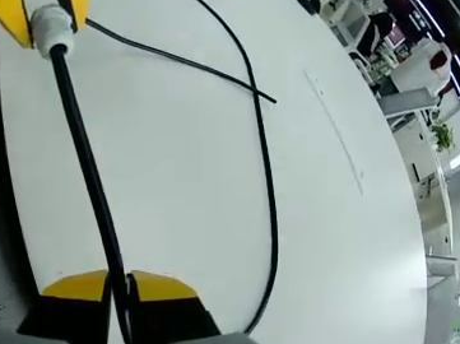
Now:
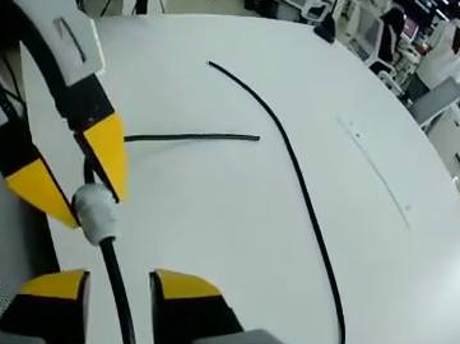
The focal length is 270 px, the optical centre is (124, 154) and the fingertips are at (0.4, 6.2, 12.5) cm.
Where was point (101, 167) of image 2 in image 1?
out of view
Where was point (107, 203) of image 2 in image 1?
[65, 19]
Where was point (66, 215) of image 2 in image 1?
[23, 30]
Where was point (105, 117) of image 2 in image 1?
out of view
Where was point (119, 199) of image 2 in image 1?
[77, 28]
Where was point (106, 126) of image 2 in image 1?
out of view
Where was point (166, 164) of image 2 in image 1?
[128, 65]
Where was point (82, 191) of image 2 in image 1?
[43, 8]
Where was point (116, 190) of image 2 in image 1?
[76, 15]
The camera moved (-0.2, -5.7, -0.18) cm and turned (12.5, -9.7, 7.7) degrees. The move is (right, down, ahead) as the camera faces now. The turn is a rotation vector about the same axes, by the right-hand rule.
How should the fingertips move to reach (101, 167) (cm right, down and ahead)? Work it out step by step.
In image 1: out of view, so can't triangulate
Depth ≈ 13.6 cm
Right of the camera = (x - centre x) × depth / focal length = (101 - 124) × 13.6 / 270 = -1.2 cm
Down from the camera = (y - centre y) × depth / focal length = (167 - 154) × 13.6 / 270 = 0.7 cm
Offset = (right, down, depth) - fingertips = (-1.2, 0.7, 13.6) - (0.4, 6.2, 12.5) = (-1.6, -5.5, 1.1) cm
Would the fingertips close on that exact spot? no
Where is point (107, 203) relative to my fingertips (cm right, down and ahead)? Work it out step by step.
In image 1: (65, 19)
Lens distortion: too large to triangulate
Depth ≈ 13.6 cm
Right of the camera = (x - centre x) × depth / focal length = (107 - 124) × 13.6 / 270 = -0.9 cm
Down from the camera = (y - centre y) × depth / focal length = (203 - 154) × 13.6 / 270 = 2.5 cm
Offset = (right, down, depth) - fingertips = (-0.9, 2.5, 13.6) - (0.4, 6.2, 12.5) = (-1.3, -3.7, 1.1) cm
Would the fingertips close on that exact spot? no
